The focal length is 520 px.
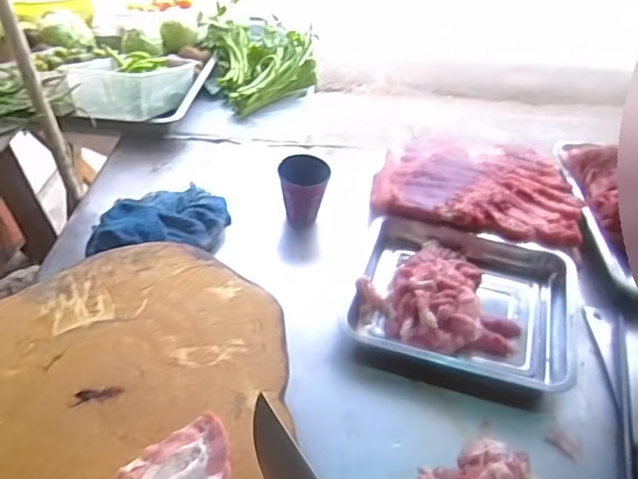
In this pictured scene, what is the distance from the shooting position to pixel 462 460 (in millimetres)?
560

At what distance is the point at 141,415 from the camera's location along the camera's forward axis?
0.490 m

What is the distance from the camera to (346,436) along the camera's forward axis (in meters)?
0.584

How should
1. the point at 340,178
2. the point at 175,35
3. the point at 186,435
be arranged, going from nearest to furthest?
the point at 186,435 → the point at 340,178 → the point at 175,35

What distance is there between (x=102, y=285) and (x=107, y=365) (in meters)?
0.116

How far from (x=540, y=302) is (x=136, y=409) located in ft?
1.874

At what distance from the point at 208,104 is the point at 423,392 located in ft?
2.554

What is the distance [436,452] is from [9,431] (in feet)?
1.419

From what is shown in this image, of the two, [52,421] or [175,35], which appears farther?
[175,35]

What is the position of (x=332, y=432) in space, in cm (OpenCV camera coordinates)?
(1.6, 22.6, 58.8)

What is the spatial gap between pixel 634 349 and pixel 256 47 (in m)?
0.950

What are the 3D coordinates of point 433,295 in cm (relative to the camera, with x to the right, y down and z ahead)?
(15.2, 7.4, 67.2)

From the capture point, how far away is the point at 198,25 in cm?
121.9

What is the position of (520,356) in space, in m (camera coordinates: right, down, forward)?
(0.273, 0.158, 0.674)

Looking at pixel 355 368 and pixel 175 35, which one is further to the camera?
pixel 175 35

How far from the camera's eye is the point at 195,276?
0.630m

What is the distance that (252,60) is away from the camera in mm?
1156

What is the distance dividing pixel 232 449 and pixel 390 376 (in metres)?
0.244

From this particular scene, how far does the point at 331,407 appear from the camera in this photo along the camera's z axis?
1.997 ft

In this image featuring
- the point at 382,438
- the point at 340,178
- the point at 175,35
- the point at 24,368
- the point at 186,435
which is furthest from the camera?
the point at 175,35

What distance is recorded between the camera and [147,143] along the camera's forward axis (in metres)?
1.002

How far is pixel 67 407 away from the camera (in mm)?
490
